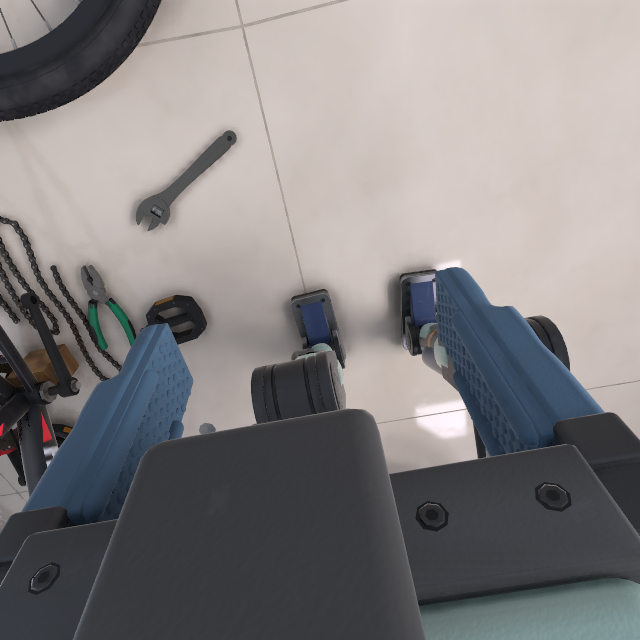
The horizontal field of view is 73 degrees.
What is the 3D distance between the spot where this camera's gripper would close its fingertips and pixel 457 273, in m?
0.056

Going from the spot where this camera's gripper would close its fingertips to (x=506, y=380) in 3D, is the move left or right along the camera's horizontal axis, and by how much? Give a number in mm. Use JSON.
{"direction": "right", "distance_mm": 47}

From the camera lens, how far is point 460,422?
0.992 metres

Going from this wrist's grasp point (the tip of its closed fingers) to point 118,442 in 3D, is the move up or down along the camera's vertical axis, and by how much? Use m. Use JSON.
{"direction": "down", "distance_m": 0.027}

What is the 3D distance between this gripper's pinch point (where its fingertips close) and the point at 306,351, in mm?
488

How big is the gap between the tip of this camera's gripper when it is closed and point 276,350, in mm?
706

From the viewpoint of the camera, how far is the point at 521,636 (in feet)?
0.162

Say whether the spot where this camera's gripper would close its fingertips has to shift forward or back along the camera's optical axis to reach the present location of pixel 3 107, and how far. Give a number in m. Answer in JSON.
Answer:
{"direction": "forward", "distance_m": 0.338}

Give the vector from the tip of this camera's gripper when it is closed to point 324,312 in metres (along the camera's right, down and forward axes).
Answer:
(0.013, -0.017, 0.622)

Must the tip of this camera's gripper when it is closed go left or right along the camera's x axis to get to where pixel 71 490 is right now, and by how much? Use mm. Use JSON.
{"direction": "left", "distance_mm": 50}

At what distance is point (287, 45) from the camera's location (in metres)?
0.588

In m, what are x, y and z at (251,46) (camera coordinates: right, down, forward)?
(-0.093, -0.372, 0.587)

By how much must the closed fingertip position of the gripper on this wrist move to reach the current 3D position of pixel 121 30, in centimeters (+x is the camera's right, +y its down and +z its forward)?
(-22.3, -33.6, 33.7)

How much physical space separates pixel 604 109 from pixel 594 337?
0.442 m

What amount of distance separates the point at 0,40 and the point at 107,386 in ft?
2.267

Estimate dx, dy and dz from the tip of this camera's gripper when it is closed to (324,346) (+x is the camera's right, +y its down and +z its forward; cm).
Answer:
(1.2, 4.0, 54.8)

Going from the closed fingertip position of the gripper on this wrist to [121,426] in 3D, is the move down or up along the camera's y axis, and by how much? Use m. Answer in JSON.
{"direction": "down", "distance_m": 0.024}

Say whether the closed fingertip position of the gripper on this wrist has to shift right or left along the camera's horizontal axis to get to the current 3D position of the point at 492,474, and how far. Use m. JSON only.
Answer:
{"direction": "right", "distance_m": 0.032}

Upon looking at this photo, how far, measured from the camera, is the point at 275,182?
68.4 cm

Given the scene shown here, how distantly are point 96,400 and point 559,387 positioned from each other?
11.8 cm
